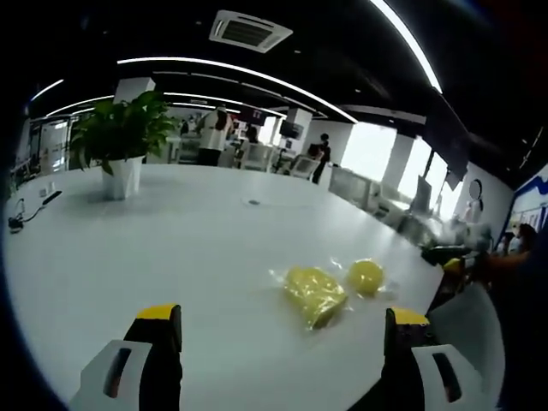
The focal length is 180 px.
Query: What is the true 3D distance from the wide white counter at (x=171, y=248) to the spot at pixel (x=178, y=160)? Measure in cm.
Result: My estimate is 313.6 cm.
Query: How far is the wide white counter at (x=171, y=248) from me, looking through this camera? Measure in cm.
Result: Roughly 29.6 cm.
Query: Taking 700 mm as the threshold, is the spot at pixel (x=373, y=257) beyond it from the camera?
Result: no
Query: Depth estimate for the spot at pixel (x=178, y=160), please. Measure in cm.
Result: 268.8 cm from the camera.
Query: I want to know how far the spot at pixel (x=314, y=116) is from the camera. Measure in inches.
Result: Its depth is about 243.1 in.
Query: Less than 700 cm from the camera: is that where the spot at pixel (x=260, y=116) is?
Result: yes
